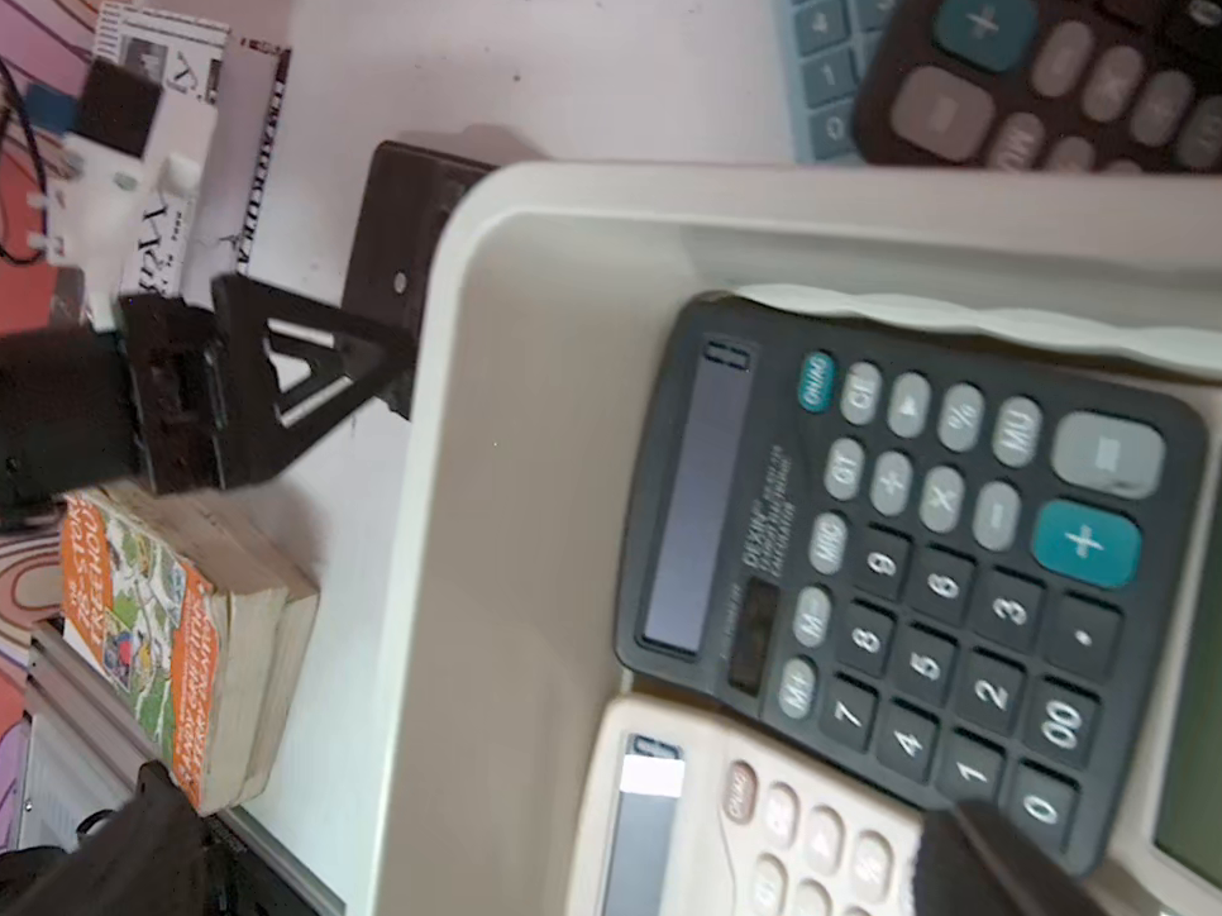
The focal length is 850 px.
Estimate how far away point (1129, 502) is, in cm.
21.0
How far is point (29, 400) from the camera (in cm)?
28.2
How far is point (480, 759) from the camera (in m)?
0.244
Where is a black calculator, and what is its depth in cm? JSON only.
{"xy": [912, 513], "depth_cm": 24.2}
